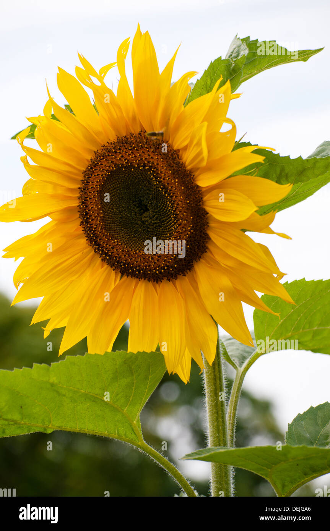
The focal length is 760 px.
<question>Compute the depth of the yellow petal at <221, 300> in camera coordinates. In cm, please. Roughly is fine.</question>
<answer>approx. 59 centimetres</answer>
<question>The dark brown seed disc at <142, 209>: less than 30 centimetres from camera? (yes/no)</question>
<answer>no</answer>
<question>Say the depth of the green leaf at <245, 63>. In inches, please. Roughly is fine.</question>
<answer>approx. 23 inches</answer>
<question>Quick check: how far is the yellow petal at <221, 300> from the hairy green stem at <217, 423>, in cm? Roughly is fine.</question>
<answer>approx. 10 centimetres</answer>
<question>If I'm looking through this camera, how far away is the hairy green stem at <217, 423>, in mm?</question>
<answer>approx. 586 millimetres</answer>
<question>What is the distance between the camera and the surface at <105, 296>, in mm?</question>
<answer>approx. 646 millimetres</answer>
